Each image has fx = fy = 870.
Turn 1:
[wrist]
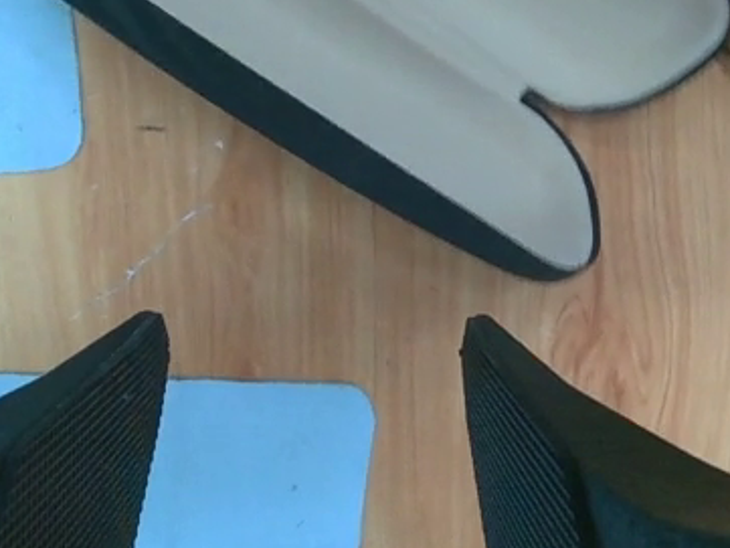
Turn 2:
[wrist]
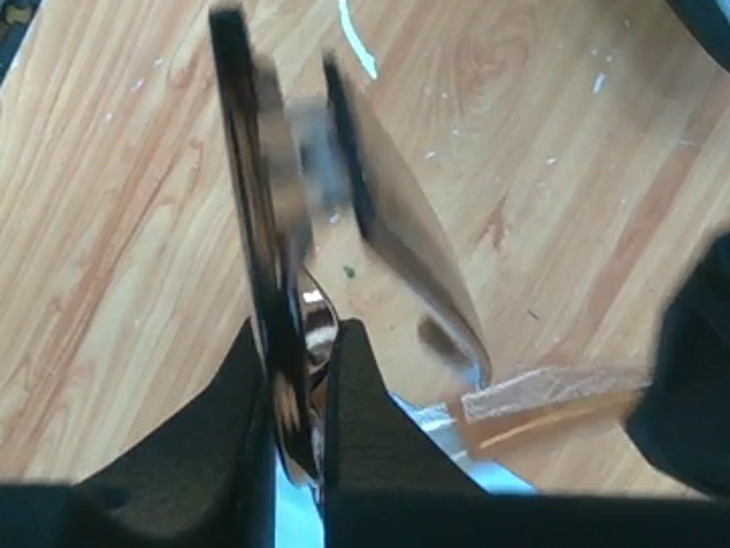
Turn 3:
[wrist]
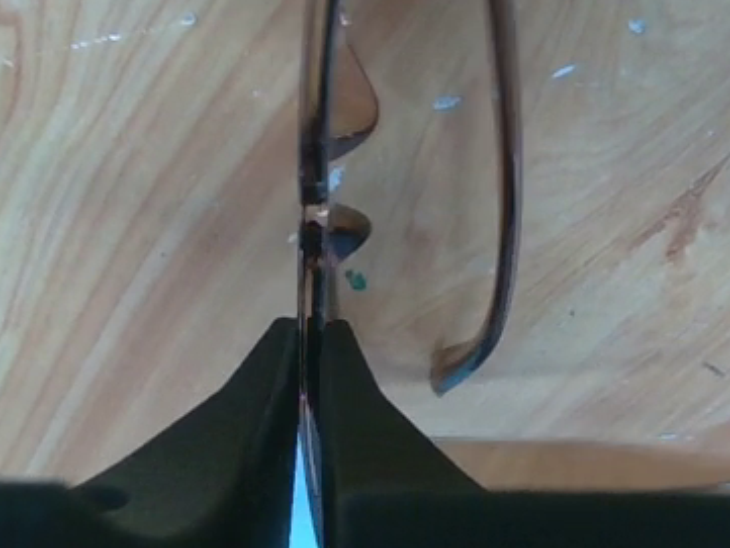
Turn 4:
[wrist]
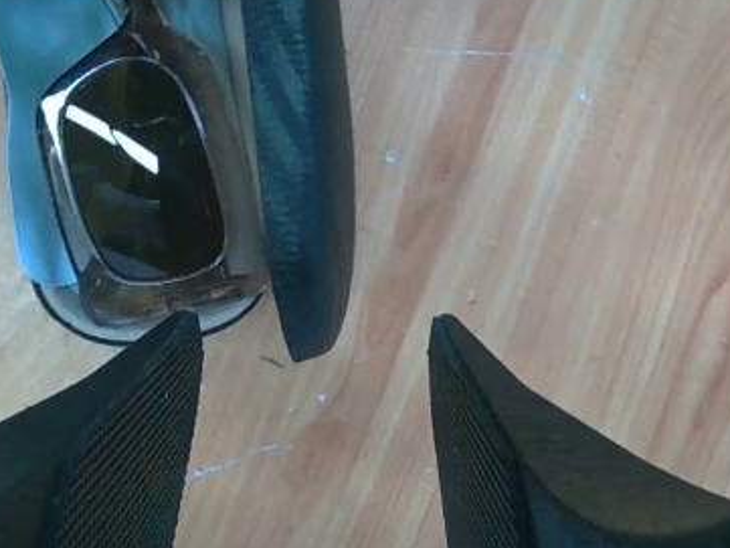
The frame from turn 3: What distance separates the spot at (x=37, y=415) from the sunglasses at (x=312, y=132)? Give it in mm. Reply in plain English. Going straight from the spot at (x=37, y=415) to the sunglasses at (x=312, y=132) covers 100 millimetres.
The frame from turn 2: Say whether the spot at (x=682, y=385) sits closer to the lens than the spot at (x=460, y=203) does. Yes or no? Yes
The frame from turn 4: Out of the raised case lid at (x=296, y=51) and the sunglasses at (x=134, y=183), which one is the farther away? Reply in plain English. Of the raised case lid at (x=296, y=51) and the sunglasses at (x=134, y=183), the more distant from the viewpoint is the sunglasses.
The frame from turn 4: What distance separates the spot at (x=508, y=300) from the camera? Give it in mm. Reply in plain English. The spot at (x=508, y=300) is at a depth of 247 millimetres.
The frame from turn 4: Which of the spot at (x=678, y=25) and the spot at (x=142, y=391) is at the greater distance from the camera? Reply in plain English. Given the spot at (x=678, y=25) and the spot at (x=142, y=391), the farther one from the lens is the spot at (x=678, y=25).
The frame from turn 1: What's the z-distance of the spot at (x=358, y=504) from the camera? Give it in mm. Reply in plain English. The spot at (x=358, y=504) has a depth from the camera of 256 millimetres.
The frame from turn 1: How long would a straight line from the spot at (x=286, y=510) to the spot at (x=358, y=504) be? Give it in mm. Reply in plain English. Straight-line distance, the spot at (x=286, y=510) to the spot at (x=358, y=504): 21 millimetres.
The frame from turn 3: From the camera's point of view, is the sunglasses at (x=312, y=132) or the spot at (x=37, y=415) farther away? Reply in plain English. Depth comparison of the spot at (x=37, y=415) and the sunglasses at (x=312, y=132): the farther is the spot at (x=37, y=415).
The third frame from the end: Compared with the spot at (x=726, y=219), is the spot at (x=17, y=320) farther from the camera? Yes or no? No
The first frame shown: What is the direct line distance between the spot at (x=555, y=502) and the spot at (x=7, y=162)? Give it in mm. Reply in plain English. The real-world distance between the spot at (x=555, y=502) and the spot at (x=7, y=162) is approximately 166 millimetres.
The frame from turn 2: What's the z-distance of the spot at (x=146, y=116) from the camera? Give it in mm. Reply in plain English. The camera is separated from the spot at (x=146, y=116) by 330 millimetres.
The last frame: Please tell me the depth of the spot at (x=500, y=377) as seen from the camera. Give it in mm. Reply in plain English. From where the picture was taken, the spot at (x=500, y=377) is about 119 millimetres away.
